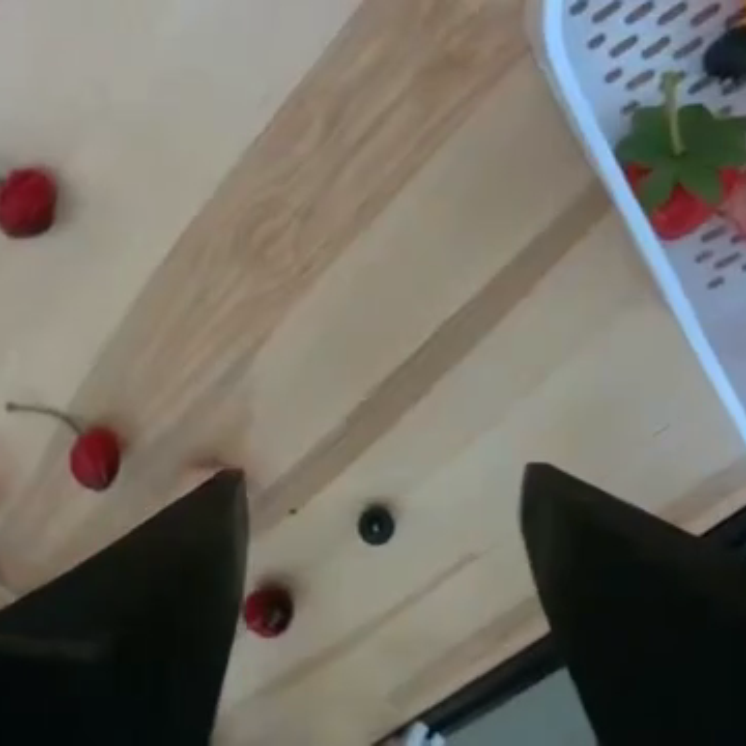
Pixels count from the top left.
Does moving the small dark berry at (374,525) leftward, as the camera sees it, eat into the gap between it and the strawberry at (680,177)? no
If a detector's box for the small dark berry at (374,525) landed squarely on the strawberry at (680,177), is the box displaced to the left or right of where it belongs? right
